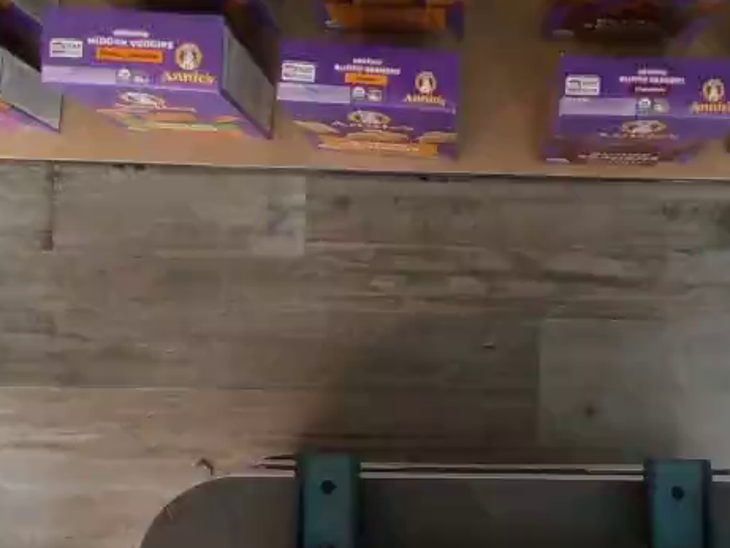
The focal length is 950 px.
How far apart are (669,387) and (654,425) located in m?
0.042

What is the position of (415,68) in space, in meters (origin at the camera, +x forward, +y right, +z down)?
(0.733, 0.039, -0.154)

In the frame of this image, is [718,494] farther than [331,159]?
No

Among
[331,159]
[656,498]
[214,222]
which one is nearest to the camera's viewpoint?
[656,498]

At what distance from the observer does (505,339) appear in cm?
98.5

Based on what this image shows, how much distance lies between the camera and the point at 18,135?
0.980m

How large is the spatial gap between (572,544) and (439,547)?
0.304ft

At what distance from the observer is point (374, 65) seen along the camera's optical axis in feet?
2.414

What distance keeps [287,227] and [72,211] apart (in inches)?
8.95

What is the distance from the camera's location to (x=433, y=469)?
2.289 feet

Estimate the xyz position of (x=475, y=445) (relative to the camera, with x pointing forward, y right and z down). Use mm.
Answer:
(982, 115, 179)

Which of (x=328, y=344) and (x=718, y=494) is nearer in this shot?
(x=718, y=494)

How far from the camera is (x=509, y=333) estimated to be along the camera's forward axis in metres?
0.985

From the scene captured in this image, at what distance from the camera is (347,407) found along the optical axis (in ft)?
3.275

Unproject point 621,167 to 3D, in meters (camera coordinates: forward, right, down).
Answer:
(0.911, 0.246, -0.103)

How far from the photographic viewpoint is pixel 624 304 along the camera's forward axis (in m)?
0.976

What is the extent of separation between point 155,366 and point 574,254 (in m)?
0.455

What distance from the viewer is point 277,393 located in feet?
3.303

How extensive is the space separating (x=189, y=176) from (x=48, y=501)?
1.221 ft

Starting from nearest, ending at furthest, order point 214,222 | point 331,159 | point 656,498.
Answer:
point 656,498, point 331,159, point 214,222

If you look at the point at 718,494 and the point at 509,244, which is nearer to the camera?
the point at 718,494

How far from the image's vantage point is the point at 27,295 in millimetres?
1041

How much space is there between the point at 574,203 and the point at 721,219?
0.152 meters
